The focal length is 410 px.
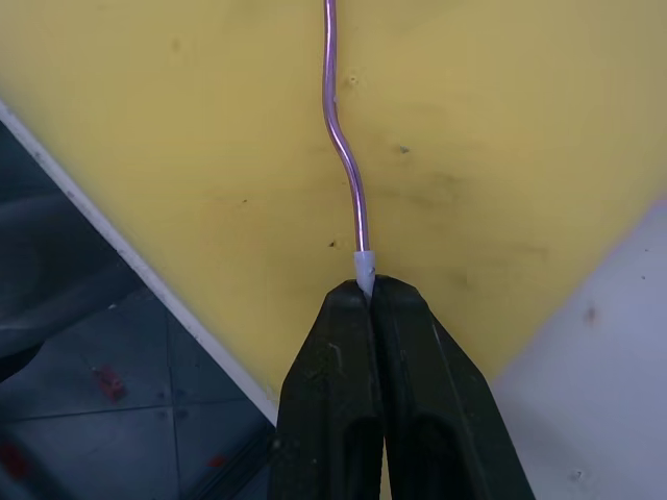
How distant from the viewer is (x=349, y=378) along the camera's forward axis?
0.212 ft

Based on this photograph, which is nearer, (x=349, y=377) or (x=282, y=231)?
(x=349, y=377)

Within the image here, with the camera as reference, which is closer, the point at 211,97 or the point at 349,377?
the point at 349,377

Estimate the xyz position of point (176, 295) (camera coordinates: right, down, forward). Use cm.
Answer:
(-3.9, 1.3, 10.0)

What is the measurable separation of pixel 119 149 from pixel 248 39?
0.139 feet

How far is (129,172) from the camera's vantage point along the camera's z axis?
100 millimetres

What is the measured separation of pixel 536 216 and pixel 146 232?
9.8cm

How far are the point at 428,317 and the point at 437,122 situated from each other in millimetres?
52

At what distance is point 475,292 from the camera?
0.101m

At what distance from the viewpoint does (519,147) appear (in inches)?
4.07

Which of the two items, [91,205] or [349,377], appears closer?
[349,377]

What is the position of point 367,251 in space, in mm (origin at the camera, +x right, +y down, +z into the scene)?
(8, 2, 95)

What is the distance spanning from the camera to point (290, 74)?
0.101 metres

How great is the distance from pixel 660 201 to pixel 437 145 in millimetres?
62

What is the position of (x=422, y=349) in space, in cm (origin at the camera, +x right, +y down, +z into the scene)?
(1.6, 1.8, 7.0)

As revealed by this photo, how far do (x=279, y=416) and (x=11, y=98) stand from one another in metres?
0.102

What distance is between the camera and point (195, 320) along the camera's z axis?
0.329 ft

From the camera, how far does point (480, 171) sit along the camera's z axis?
0.103 m

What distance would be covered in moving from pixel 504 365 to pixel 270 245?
6.6 centimetres

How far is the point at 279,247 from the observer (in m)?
0.100

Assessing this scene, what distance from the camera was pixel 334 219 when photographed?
10.0cm
